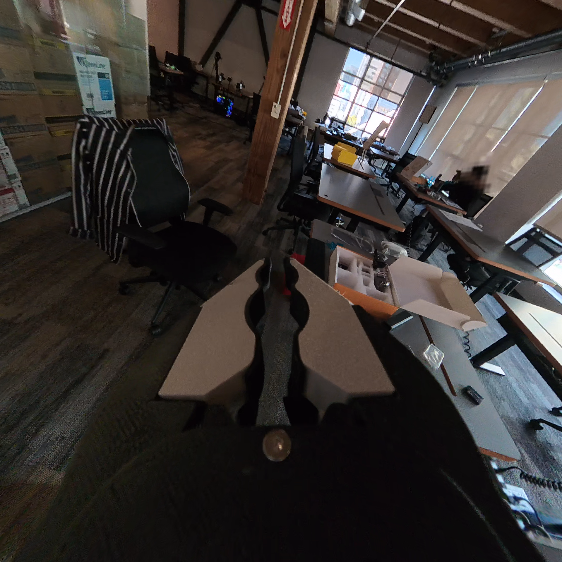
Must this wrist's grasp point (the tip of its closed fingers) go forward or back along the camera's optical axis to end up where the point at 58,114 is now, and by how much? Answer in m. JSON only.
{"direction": "forward", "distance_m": 1.685}

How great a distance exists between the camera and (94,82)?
203.8 cm

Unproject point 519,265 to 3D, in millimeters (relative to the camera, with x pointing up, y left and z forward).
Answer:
(136, -2108, 2082)

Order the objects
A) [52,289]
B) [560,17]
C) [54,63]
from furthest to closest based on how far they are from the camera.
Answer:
[560,17]
[54,63]
[52,289]

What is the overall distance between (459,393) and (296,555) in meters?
1.097

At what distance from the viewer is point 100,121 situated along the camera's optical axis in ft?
3.323

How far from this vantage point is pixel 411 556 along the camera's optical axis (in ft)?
0.122

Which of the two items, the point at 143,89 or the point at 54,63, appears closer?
the point at 54,63

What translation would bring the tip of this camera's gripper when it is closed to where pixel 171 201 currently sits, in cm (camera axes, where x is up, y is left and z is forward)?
(43.1, 61.3, 116.5)

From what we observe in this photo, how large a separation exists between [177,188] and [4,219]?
1474mm

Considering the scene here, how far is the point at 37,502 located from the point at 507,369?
324.2cm

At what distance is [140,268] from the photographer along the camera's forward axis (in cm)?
175.7

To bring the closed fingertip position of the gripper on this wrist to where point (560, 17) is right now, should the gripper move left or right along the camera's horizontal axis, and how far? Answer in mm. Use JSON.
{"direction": "right", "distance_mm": 4540}

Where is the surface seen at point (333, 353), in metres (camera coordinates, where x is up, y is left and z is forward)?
(-0.023, -0.017, 0.075)

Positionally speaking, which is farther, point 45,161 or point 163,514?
point 45,161

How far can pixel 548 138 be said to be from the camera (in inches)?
153.62

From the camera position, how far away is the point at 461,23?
185.48 inches

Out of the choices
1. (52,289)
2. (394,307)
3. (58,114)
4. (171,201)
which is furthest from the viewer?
(58,114)

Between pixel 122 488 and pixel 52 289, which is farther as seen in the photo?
pixel 52 289

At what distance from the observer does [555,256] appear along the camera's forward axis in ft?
7.010

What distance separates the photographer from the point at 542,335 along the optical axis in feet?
4.670

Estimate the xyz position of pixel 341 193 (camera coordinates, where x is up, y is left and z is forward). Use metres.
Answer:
(0.777, -0.531, 2.082)

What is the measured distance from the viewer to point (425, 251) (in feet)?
10.254

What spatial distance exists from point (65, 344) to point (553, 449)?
317.0 cm

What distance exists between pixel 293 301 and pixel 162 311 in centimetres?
164.0

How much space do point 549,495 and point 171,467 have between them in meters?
2.441

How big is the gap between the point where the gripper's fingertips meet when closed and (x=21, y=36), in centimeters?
259.0
